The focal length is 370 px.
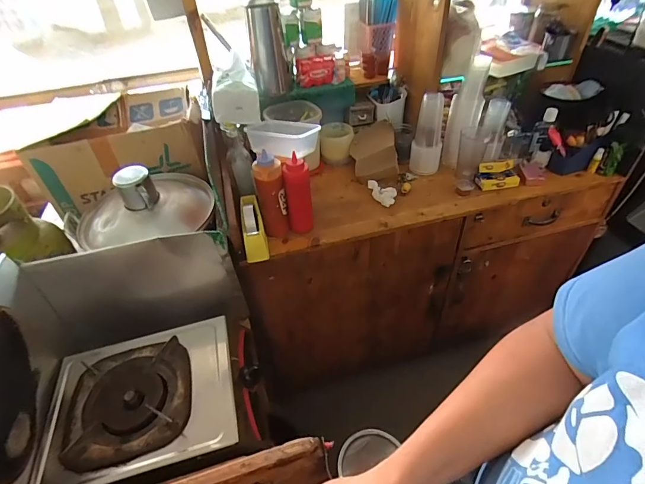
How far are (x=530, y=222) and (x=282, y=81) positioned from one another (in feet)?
2.91

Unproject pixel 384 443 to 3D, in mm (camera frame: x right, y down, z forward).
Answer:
(103, 334, 612)

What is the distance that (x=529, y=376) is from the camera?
363 millimetres

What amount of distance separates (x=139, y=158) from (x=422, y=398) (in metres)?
1.16

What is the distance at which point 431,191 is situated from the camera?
1101 mm

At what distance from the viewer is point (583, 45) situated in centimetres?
113.3

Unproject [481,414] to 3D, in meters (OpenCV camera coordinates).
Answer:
(0.158, 0.171, 0.367)

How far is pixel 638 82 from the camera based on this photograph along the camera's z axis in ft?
3.36

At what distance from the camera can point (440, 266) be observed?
1152 millimetres

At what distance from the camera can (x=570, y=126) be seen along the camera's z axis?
42.32 inches

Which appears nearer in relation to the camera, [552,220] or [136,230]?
[136,230]

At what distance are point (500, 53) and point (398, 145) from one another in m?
0.37

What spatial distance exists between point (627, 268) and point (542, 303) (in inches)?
50.87

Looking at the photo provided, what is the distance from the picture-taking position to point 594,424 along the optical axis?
0.23 meters

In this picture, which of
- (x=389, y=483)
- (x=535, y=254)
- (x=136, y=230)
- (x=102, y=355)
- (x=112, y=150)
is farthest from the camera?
(x=535, y=254)

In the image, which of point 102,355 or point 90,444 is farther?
point 102,355

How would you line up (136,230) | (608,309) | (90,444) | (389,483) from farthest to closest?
(136,230), (90,444), (389,483), (608,309)

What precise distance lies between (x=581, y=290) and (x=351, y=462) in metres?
0.44

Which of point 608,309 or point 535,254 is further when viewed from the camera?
point 535,254

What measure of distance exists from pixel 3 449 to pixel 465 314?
1303mm

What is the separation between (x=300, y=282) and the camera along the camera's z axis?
1.05 m

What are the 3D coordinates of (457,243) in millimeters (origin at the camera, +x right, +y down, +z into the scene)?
(404, 4, 1107)

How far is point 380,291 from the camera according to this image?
1.14 m
